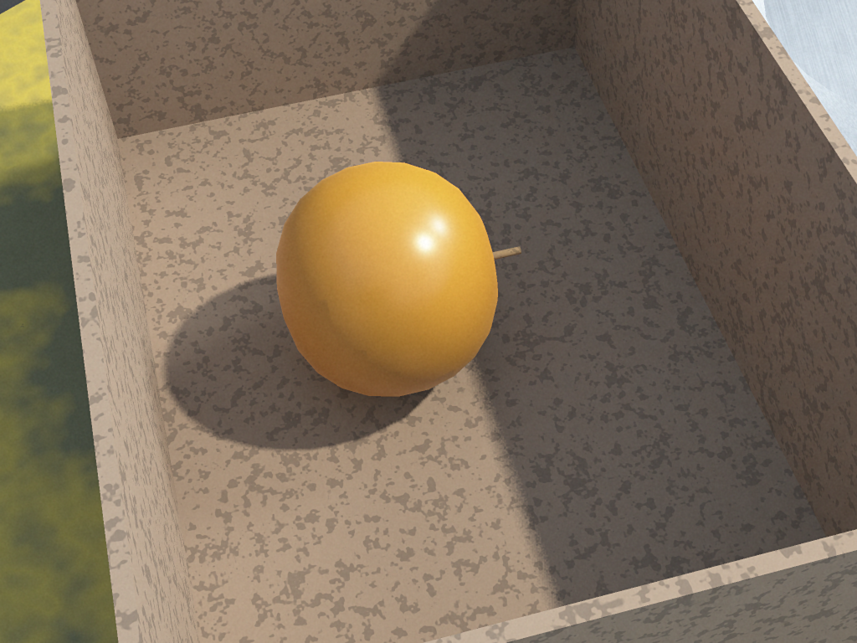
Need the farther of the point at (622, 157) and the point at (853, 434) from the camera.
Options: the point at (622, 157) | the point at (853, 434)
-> the point at (622, 157)
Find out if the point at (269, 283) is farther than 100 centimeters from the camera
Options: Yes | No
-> No
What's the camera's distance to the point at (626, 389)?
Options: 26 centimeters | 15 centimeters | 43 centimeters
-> 43 centimeters
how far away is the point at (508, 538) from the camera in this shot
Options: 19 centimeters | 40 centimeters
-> 40 centimeters
